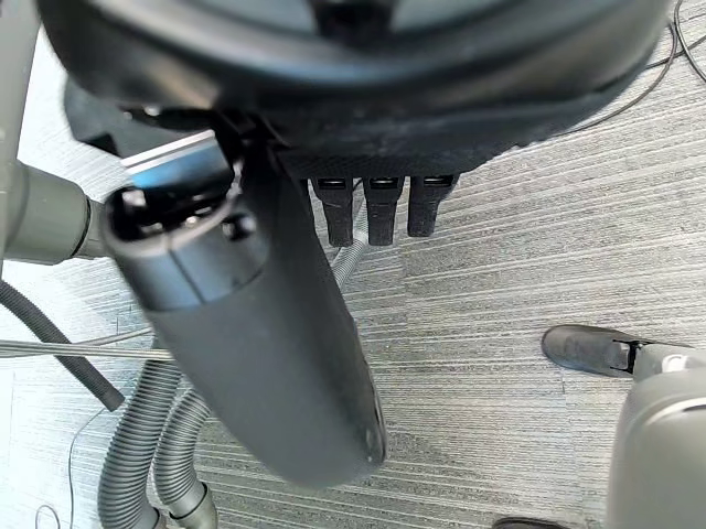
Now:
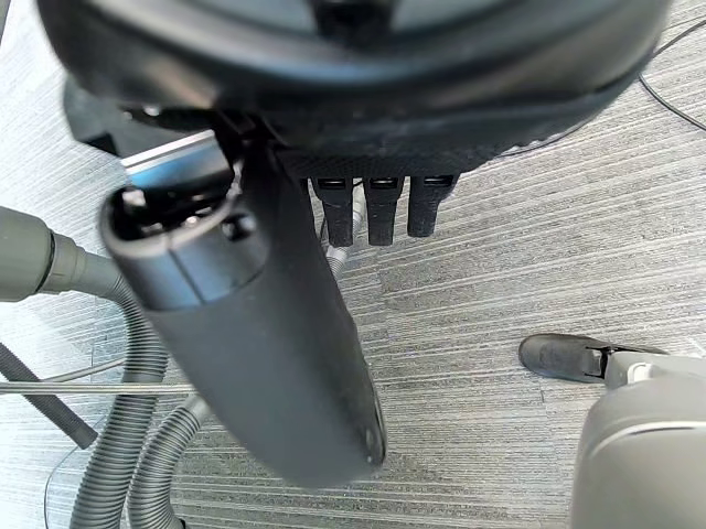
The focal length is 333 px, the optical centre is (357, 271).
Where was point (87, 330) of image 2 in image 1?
[112, 300]
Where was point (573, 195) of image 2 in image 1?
[610, 182]
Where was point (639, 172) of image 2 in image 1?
[683, 160]
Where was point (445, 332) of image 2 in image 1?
[465, 318]
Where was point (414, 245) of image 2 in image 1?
[438, 229]
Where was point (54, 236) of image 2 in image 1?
[90, 202]
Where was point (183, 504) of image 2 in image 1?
[203, 470]
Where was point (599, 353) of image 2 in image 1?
[627, 346]
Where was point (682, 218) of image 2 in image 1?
out of view
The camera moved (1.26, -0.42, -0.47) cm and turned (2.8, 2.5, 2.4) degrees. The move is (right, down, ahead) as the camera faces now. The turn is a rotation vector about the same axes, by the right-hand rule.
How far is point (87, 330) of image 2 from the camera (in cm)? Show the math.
Same point in image 1: (112, 300)
Lens distortion: small
Without the rotation = (112, 300) rotated by (-2.8, -2.5, -2.4) degrees = (89, 329)
Disparity in x = 89 - 87 = 2 px, too small to triangulate
Depth ~ 100.4 cm
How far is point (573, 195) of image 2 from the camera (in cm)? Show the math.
Same point in image 1: (610, 182)
Lens distortion: small
Without the rotation = (610, 182) rotated by (-2.8, -2.5, -2.4) degrees = (582, 192)
Disparity in x = 582 - 573 = 9 px, too small to triangulate
Depth ~ 55.6 cm
